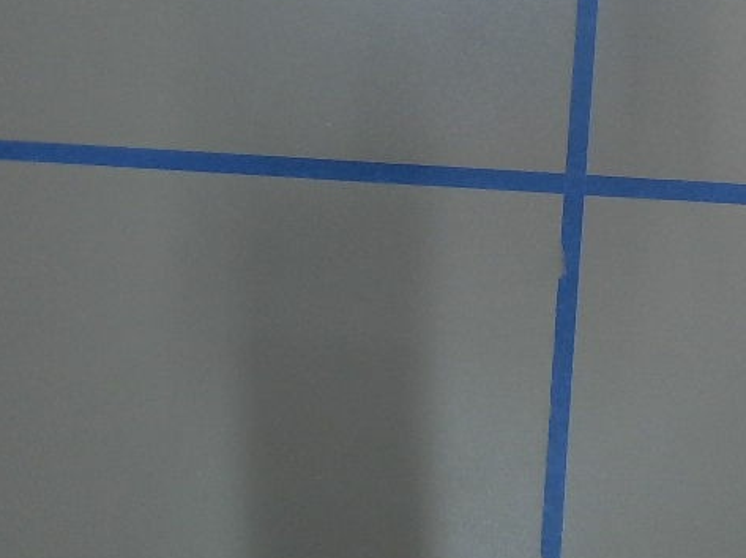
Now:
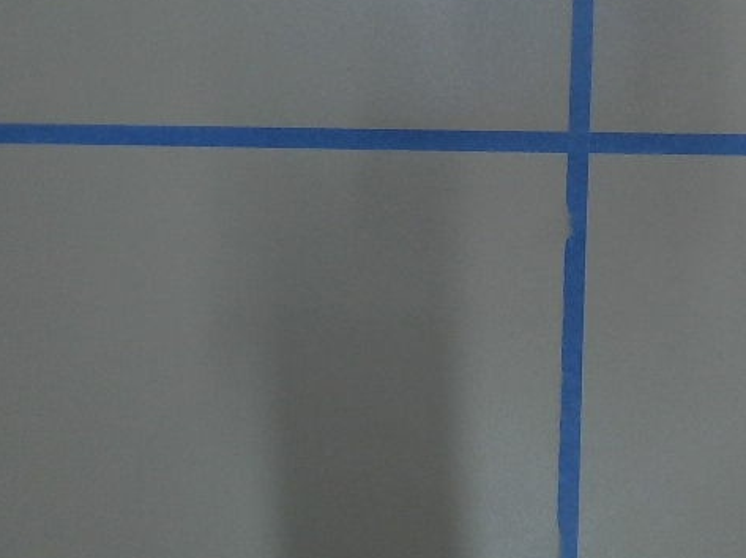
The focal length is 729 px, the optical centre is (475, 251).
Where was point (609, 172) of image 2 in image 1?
[604, 214]
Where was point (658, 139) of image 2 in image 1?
[651, 184]
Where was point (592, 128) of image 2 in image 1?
[588, 171]
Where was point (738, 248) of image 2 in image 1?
[724, 292]
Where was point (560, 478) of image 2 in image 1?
[545, 508]
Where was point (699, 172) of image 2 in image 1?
[689, 218]
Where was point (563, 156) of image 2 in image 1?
[560, 197]
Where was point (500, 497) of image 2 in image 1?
[486, 524]
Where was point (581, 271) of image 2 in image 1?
[572, 309]
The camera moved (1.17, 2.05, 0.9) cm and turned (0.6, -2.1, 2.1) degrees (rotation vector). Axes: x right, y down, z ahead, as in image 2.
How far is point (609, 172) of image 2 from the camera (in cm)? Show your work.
Match in image 1: (604, 214)
Lens distortion: small
Without the rotation = (604, 214) rotated by (-0.6, 2.1, -2.1) degrees = (630, 216)
Disparity in y = 216 - 172 = 44 px
Pixels from centre = 216 - 251 = -35 px
Depth = (focal length × move down - pixels from centre × move ahead) / disparity = (729 × 2.05 - (-35) × 0.9) / 44 = (1494.45 - (-31.5)) / 44 = 1525.95 / 44 = 34.7 cm
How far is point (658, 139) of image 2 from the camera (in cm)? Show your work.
Match in image 1: (651, 184)
Lens distortion: small
Without the rotation = (651, 184) rotated by (-0.6, 2.1, -2.1) degrees = (677, 184)
Disparity in y = 184 - 139 = 45 px
Pixels from centre = 184 - 251 = -67 px
Depth = (focal length × move down - pixels from centre × move ahead) / disparity = (729 × 2.05 - (-67) × 0.9) / 45 = (1494.45 - (-60.3)) / 45 = 1554.75 / 45 = 34.5 cm
